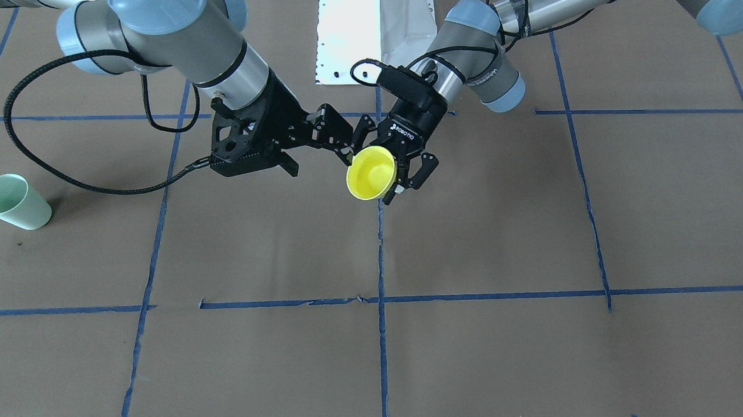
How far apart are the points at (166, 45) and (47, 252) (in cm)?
59.5
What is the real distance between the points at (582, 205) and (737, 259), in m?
0.30
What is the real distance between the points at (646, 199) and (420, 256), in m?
0.46
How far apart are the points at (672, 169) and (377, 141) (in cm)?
62.3
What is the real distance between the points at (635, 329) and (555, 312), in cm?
14.1
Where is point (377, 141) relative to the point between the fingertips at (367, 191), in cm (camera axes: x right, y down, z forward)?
1.7, -7.6, -1.6
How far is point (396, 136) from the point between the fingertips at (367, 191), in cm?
9.7
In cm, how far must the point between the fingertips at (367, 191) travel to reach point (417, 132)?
12.0
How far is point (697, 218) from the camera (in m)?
0.93
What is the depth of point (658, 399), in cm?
78.4
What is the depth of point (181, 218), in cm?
87.9
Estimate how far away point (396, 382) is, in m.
0.78
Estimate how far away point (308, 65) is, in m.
1.04
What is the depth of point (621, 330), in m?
0.83
